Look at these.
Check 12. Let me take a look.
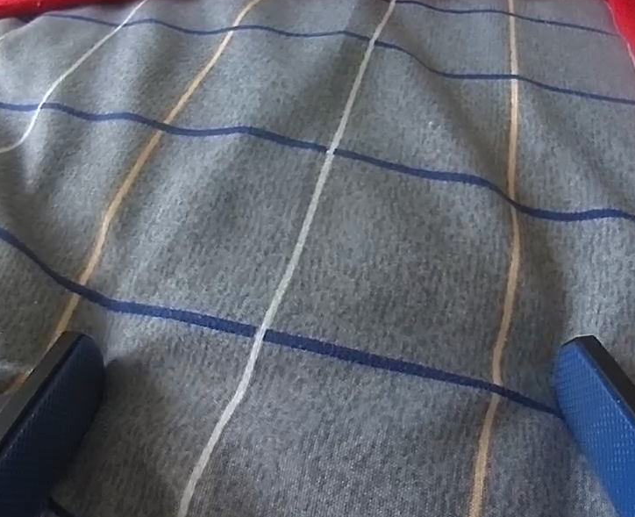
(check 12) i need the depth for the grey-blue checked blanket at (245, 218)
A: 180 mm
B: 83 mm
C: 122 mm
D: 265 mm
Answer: C
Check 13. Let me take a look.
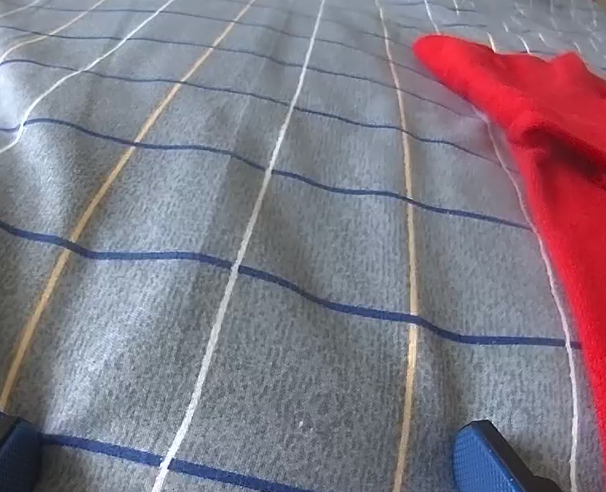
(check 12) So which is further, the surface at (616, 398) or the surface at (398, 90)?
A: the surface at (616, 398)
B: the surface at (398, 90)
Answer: B
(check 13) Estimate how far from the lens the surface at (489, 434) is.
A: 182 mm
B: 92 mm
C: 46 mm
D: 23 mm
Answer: B
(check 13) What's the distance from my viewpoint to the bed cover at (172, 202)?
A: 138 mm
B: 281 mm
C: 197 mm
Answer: A
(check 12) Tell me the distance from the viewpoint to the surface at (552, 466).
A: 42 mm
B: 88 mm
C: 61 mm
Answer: B
